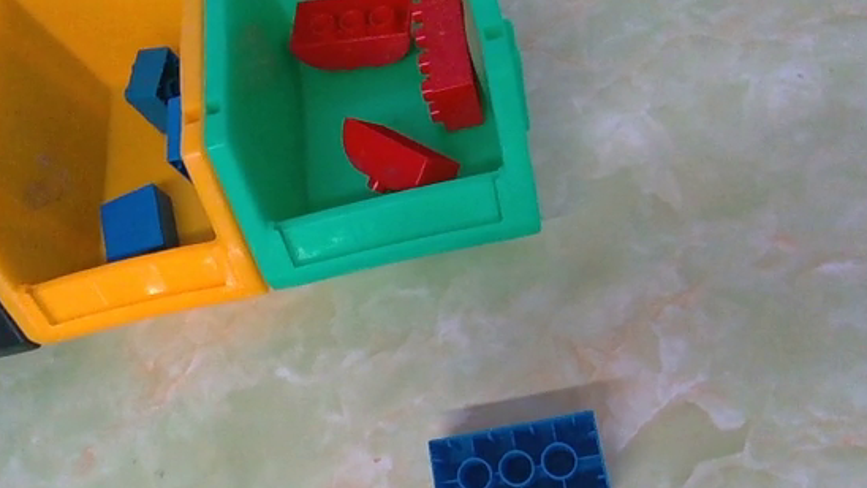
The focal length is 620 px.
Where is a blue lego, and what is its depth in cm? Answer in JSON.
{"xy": [527, 466], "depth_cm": 23.4}
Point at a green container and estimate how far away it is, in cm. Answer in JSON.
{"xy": [277, 130], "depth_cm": 28.5}
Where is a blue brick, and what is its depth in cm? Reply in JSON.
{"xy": [154, 83], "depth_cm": 31.7}
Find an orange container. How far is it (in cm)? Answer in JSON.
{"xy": [53, 144], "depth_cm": 31.1}
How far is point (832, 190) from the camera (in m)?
0.258
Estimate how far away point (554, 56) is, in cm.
31.0
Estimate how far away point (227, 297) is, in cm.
27.2
